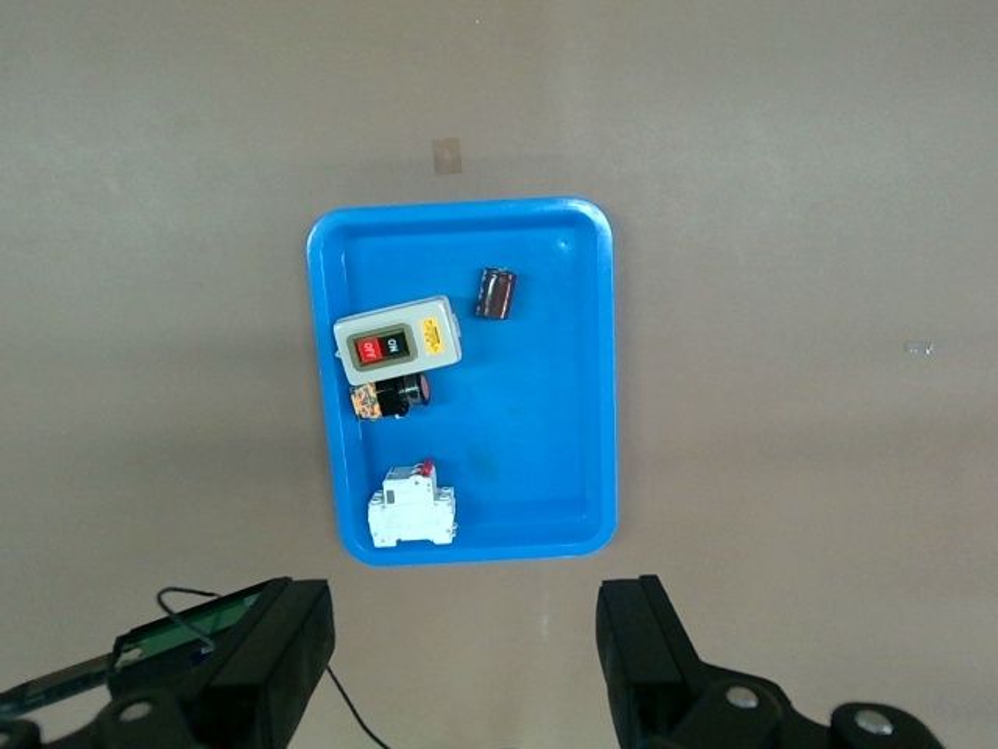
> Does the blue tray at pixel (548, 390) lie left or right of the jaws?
right
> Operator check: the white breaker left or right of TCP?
left
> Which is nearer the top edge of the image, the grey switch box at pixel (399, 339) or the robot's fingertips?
the grey switch box at pixel (399, 339)
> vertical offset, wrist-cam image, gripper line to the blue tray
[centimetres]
1.7 up
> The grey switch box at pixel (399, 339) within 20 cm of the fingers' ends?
no
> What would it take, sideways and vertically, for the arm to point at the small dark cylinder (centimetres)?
0.5 to the right, 10.4 up
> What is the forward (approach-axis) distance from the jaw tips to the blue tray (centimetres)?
41.2
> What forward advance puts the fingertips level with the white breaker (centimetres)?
38.8
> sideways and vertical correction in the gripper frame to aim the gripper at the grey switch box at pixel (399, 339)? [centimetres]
7.7 to the left, 6.7 up
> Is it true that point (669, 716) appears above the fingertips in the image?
no
